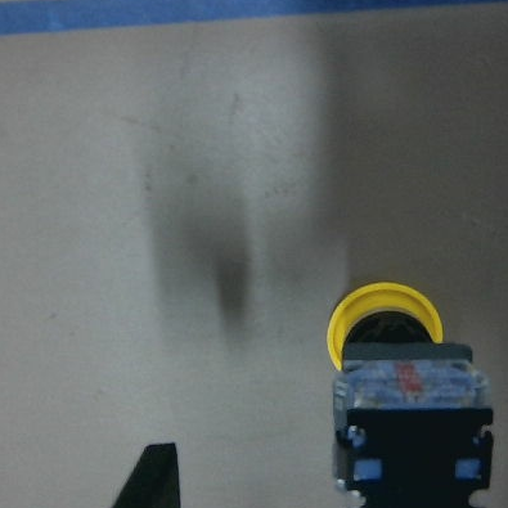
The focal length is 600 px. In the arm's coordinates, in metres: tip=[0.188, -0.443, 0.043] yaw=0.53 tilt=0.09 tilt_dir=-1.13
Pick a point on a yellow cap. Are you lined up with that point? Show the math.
Yellow cap: pixel (371, 299)
Going straight down, the gripper lands at: (355, 454)
Offset right in the image: about 0.009 m
Offset up in the image: about 0.029 m
Image right, in the arm's axes = (cos(yaw), sin(yaw)) = (cos(0.53), sin(0.53)) = (0.863, 0.506)
Image up, in the arm's axes = (-sin(yaw), cos(yaw)) = (-0.506, 0.863)
Move = offset right * image right + offset up * image up = 0.009 * (0.863, 0.506) + 0.029 * (-0.506, 0.863) = (-0.007, 0.030) m
Target = tip + move = (0.188, -0.443) + (-0.007, 0.030) = (0.181, -0.413) m
Distance to move = sqrt((-0.007)^2 + 0.030^2) = 0.031 m
Lined up (within 0.02 m)? 0.031 >= 0.02, so no
